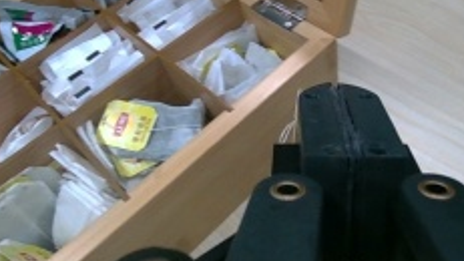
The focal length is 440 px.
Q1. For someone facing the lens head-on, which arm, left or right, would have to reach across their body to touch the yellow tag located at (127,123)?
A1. left

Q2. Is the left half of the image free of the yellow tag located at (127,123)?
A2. no

